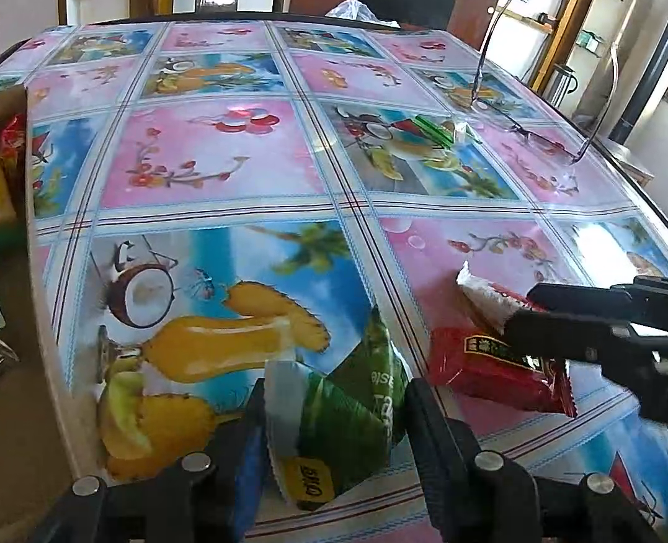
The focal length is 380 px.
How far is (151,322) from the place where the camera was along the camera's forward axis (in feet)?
0.46

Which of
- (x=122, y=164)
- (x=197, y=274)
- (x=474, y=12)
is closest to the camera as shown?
(x=197, y=274)

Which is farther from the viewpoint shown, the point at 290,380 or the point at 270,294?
the point at 270,294

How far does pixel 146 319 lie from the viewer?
0.14 m

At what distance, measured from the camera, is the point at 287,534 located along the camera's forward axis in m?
0.10

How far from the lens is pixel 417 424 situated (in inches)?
3.82

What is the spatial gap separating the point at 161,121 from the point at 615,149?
2.06 meters

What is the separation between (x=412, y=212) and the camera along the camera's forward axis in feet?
0.71

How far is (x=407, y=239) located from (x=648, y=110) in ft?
9.55

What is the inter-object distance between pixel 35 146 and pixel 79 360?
19.5 centimetres

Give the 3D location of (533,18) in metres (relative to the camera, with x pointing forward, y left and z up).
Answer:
(1.644, -1.149, 1.495)

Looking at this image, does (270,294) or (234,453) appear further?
(270,294)

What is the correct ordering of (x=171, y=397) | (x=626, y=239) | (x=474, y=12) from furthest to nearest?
(x=474, y=12) > (x=626, y=239) > (x=171, y=397)

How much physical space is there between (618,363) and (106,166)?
0.901 feet

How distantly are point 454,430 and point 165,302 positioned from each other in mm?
121

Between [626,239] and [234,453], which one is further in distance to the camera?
[626,239]

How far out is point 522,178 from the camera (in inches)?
11.24

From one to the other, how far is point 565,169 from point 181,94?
36.0cm

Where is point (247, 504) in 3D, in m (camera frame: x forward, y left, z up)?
(0.072, 0.020, -0.051)

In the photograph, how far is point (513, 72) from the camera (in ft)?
6.33

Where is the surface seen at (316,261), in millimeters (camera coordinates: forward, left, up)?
(178, 8, 5)

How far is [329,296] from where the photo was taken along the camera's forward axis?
0.545 ft

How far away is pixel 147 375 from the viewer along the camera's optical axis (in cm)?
12.6
